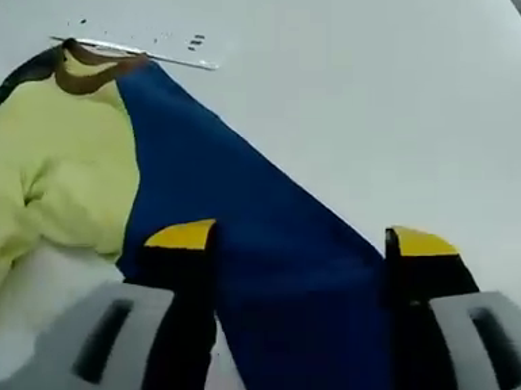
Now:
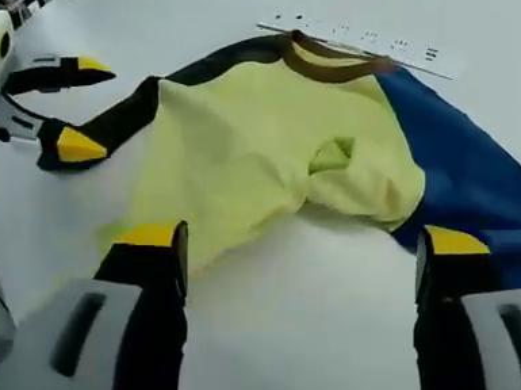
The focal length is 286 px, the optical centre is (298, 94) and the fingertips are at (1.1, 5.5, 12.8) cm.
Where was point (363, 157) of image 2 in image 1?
[57, 181]
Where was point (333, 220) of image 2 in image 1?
[70, 250]
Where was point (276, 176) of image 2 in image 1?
[5, 209]
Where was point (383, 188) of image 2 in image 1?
[79, 215]
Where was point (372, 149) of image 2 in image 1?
[70, 171]
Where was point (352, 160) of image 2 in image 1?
[49, 185]
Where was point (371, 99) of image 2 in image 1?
[112, 107]
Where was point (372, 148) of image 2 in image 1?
[71, 169]
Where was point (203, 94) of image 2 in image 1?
out of view
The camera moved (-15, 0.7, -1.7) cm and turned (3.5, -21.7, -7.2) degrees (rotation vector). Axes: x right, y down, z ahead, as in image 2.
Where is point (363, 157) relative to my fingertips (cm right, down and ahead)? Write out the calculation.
In image 1: (57, 181)
Lens distortion: too large to triangulate
Estimated depth ~ 19.3 cm
Right of the camera ~ 4.5 cm
Down from the camera ~ 4.4 cm
From the fingertips = (right, down, depth) - fingertips = (4.5, 4.4, 19.3) - (1.1, 5.5, 12.8) = (3.4, -1.1, 6.5) cm
Between the fingers? no
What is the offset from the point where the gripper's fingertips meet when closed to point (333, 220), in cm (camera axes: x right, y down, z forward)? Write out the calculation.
In image 1: (70, 250)
Lens distortion: too large to triangulate
Estimated depth ~ 20.7 cm
Right of the camera ~ 2.7 cm
Down from the camera ~ 9.8 cm
From the fingertips = (right, down, depth) - fingertips = (2.7, 9.8, 20.7) - (1.1, 5.5, 12.8) = (1.6, 4.3, 7.9) cm
Between the fingers? no
